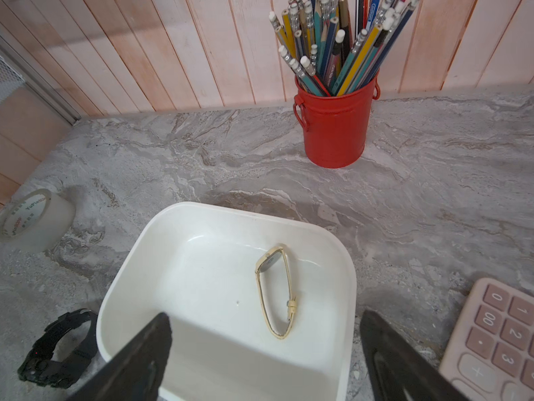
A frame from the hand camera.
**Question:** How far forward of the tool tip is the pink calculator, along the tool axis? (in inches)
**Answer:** About 2.0 in.

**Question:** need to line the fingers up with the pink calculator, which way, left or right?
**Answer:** Right!

